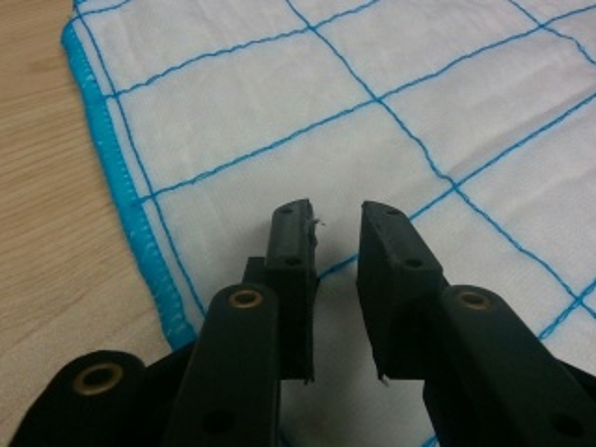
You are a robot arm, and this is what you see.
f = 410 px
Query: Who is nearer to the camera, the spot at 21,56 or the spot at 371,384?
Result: Pretty sure it's the spot at 371,384.
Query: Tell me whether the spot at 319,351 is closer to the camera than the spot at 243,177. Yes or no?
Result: Yes
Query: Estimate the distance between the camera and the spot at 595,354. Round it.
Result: Its depth is about 4 inches.
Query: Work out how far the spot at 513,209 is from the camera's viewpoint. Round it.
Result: 5 inches or so.
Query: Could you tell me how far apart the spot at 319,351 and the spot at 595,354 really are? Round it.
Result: Close to 3 inches.
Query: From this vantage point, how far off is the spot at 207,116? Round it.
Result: Roughly 5 inches from the viewpoint.
